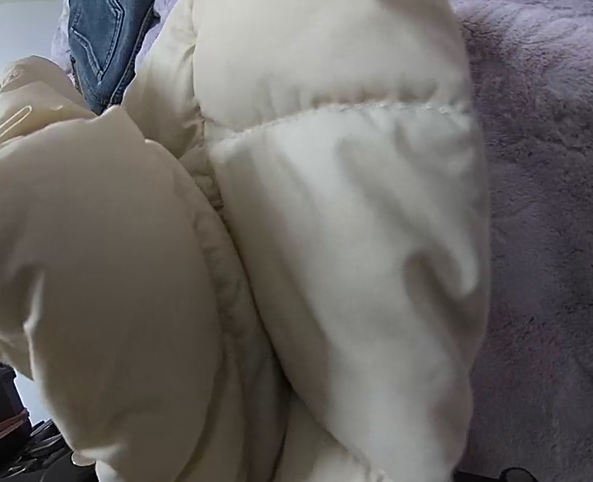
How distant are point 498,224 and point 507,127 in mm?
28

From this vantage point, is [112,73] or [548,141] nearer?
[548,141]

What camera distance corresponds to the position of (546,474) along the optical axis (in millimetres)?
82

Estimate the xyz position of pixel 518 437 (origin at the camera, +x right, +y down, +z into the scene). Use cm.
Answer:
(7.0, 5.6, 9.2)

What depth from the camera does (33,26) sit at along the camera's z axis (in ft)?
5.692

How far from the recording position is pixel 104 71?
0.392 metres

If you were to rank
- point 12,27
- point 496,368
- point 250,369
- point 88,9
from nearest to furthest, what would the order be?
point 250,369
point 496,368
point 88,9
point 12,27

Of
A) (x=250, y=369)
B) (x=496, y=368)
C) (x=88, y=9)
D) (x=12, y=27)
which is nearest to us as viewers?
(x=250, y=369)

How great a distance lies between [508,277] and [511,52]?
6.4cm

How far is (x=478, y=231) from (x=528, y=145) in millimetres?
54

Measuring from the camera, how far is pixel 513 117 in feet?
0.305

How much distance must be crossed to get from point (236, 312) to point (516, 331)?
78mm

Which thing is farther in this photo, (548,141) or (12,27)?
(12,27)

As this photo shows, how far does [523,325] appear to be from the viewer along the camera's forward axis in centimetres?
9.4

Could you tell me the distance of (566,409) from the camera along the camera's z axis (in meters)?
0.081

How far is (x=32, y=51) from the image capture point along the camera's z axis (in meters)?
1.712

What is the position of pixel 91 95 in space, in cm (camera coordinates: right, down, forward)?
(-25.0, -19.2, 41.7)

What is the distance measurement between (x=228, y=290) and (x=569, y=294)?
0.087 metres

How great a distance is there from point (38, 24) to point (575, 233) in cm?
273.1

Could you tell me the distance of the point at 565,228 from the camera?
3.30 inches

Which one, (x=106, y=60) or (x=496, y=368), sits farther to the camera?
(x=106, y=60)

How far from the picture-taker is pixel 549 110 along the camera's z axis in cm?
8.4

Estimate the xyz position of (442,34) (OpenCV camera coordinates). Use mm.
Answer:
(25, -35, 56)
